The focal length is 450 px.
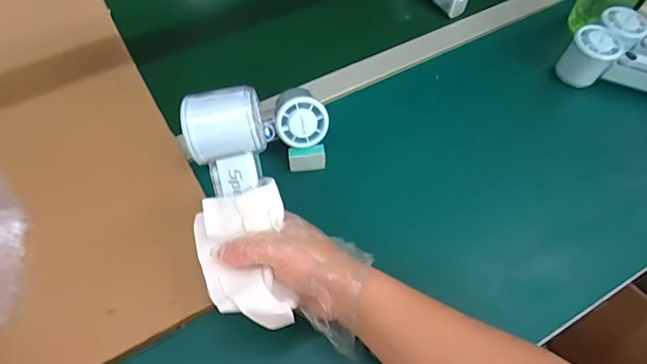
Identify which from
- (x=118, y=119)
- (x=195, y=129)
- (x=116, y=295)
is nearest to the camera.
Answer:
(x=195, y=129)

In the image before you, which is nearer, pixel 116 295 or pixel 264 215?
pixel 264 215

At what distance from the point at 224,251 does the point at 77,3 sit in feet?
1.828

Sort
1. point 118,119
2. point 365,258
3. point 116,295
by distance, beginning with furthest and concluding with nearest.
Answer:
point 118,119 > point 116,295 > point 365,258

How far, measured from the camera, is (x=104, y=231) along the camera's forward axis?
0.457 m

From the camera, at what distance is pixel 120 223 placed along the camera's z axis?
46.1 cm

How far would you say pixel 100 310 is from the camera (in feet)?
1.382

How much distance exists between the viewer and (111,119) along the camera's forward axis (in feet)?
1.898

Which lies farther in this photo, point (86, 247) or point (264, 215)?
point (86, 247)

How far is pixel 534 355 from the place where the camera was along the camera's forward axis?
0.360 meters

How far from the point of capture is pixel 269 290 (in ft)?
1.213

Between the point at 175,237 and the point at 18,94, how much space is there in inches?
14.00

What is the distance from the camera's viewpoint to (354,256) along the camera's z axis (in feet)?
1.254

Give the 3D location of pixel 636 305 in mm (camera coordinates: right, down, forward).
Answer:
(516, 204, 778)

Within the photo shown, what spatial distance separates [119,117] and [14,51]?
22.4 centimetres

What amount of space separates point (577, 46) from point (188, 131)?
477 millimetres

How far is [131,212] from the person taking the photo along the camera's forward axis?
0.466m

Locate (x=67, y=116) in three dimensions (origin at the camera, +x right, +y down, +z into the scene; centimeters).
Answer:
(-34.0, -8.7, 58.7)

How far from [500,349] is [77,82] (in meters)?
0.604

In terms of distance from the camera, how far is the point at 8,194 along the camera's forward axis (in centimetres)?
47.8

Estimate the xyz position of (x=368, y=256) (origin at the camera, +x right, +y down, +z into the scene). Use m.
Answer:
(0.037, 0.063, 0.386)

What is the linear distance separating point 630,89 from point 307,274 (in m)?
0.502
